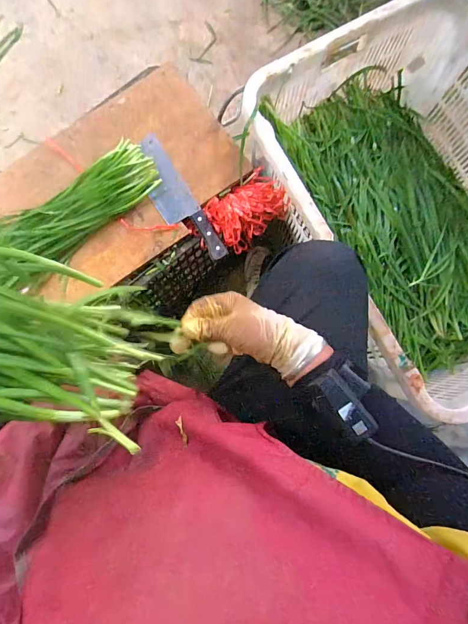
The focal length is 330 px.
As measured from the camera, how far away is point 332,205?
72.2 cm

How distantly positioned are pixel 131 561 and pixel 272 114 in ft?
2.333

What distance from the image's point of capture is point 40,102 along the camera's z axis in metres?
0.979

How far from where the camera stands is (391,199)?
30.25 inches

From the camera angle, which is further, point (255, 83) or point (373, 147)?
point (373, 147)

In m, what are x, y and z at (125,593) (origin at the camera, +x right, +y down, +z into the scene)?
(-0.066, 0.171, 0.182)

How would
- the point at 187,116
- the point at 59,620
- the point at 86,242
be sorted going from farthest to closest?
the point at 187,116, the point at 86,242, the point at 59,620

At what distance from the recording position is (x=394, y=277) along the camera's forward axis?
72.4 cm

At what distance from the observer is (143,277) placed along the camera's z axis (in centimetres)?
62.4

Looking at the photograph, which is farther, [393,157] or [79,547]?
[393,157]

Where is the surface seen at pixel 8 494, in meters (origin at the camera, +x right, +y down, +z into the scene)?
(-0.252, 0.204, 0.339)

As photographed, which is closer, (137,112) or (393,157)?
(137,112)

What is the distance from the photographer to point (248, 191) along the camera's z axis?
644mm

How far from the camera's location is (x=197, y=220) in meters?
0.626

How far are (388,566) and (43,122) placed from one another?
1.208 metres

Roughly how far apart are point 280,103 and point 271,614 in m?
0.787

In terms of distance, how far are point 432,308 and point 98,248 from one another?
2.241ft

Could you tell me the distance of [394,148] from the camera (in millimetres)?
802

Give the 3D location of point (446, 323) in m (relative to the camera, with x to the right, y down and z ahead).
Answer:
(0.449, 0.030, 0.732)

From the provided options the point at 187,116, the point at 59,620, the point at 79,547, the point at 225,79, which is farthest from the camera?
the point at 225,79

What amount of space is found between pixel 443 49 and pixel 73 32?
38.21 inches

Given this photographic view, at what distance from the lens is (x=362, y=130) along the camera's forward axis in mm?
774

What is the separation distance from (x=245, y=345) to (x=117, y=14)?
1177 mm
